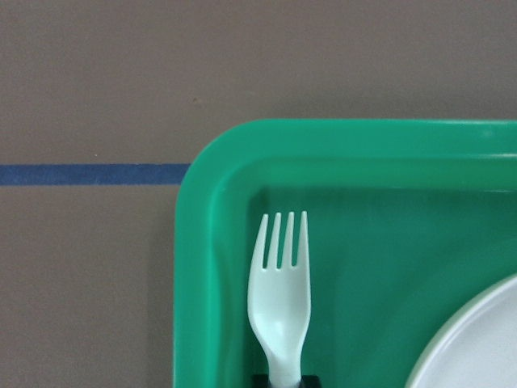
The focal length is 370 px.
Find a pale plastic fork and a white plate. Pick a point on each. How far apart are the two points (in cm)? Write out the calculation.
Pale plastic fork: pixel (279, 291), depth ≈ 14.8 cm
White plate: pixel (471, 353), depth ≈ 15.9 cm
Gap across the image ≈ 8.8 cm
Depth gap = 15.9 − 14.8 = 1.1 cm
Distance = √(gap across the image² + depth gap²) = √(8.8² + 1.1²) = 8.9 cm
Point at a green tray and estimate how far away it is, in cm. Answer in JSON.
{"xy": [408, 201], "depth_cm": 16.7}
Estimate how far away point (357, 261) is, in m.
0.168
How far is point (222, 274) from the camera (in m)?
0.149
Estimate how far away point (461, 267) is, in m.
0.166
